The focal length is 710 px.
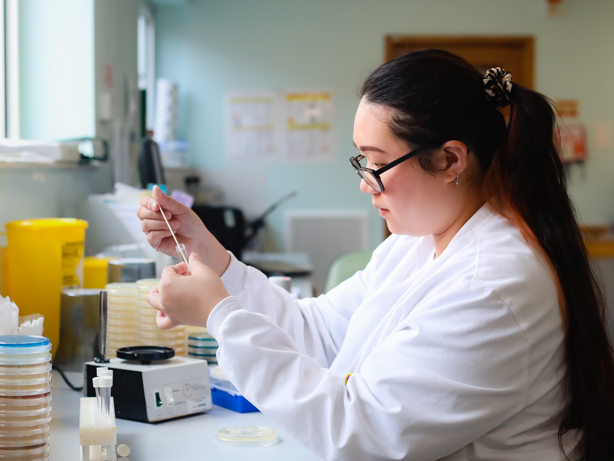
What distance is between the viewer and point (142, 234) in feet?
7.42

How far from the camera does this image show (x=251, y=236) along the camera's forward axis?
454cm

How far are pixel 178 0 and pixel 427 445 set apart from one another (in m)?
4.19

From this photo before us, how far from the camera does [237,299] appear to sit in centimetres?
113

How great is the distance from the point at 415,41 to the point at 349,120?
693 millimetres

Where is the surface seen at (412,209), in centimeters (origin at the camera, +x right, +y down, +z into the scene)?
(17, -4, 118)

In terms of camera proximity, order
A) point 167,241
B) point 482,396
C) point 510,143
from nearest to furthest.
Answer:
point 482,396 → point 510,143 → point 167,241

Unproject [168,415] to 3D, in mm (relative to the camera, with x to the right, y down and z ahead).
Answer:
(-237, 316, 1198)

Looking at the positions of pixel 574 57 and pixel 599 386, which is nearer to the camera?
pixel 599 386

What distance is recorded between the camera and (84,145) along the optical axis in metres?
2.62

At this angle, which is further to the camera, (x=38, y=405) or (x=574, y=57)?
(x=574, y=57)

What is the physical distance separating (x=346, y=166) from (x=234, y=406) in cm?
356

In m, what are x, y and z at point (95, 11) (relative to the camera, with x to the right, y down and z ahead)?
(-0.78, -0.80, 2.59)

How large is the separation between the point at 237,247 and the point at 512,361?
3.06m

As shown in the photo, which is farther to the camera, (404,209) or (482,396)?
(404,209)

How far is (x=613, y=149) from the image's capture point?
15.6ft

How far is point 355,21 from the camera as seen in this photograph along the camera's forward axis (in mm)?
4693

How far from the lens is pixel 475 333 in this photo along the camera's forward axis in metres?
0.93

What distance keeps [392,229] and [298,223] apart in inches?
140

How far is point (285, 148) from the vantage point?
4.75 m

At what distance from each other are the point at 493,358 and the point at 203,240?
70 cm

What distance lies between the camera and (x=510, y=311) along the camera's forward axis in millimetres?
946

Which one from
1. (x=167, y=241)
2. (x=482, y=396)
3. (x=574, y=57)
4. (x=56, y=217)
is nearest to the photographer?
(x=482, y=396)
